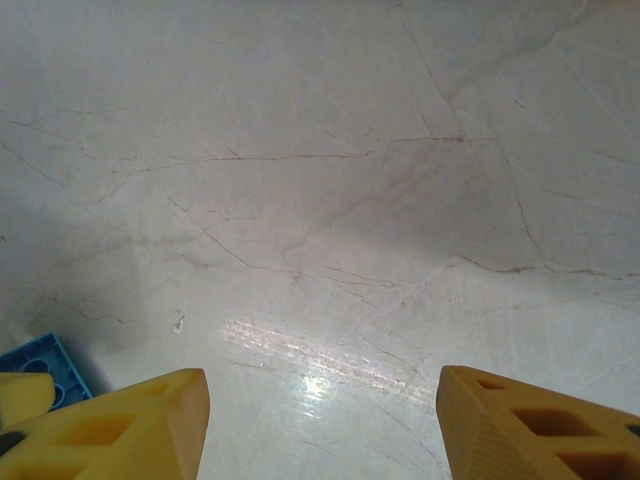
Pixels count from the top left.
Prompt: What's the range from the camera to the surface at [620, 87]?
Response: 13 cm or so.

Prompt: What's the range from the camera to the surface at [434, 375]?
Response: 16 cm or so.

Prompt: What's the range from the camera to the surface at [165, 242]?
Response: 20 cm or so.

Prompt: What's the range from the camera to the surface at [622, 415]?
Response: 7 cm or so.

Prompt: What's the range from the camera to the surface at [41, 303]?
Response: 24 cm or so.

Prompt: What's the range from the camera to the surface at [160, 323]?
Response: 21 cm or so.

